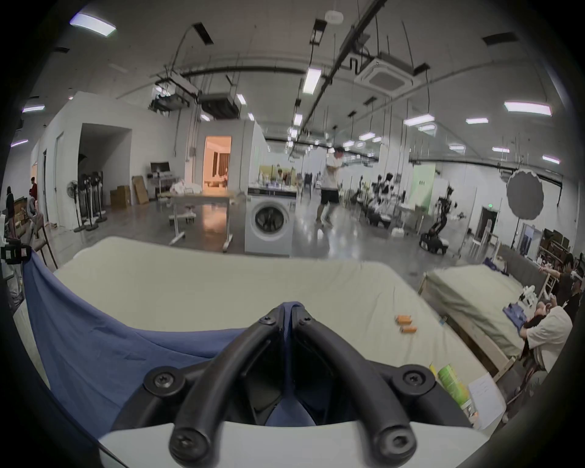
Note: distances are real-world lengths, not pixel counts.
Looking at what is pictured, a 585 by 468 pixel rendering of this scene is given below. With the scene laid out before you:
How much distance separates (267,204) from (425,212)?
4.366 m

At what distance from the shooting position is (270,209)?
82.95 inches

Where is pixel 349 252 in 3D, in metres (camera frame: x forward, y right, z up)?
(2.679, 0.921, -0.285)

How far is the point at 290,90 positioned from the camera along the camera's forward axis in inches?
244.98

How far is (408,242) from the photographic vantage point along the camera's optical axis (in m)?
3.527

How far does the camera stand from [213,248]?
2175mm

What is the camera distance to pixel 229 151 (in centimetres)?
627.0

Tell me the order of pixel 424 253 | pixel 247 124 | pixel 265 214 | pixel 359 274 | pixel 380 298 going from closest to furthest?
1. pixel 380 298
2. pixel 359 274
3. pixel 265 214
4. pixel 424 253
5. pixel 247 124

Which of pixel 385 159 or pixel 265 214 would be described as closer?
pixel 265 214

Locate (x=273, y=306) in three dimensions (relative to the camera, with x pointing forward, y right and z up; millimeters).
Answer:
(590, -68, -263)

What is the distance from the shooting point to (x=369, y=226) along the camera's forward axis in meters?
4.594

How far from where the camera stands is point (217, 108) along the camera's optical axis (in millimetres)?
4407

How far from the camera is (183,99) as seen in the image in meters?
3.877

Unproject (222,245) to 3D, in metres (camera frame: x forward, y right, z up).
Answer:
(2.294, -0.985, -0.159)

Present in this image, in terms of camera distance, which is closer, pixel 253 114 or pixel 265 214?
pixel 265 214

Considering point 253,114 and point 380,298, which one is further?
point 253,114

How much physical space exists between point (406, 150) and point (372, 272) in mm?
7136

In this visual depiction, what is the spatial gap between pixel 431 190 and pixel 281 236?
443.0 cm

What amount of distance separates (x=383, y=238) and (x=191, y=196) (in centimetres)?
384.3

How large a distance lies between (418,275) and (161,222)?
4.621 meters

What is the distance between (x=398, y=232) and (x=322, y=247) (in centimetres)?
243.7

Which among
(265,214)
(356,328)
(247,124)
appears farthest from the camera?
(247,124)

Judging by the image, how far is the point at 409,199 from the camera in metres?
4.631
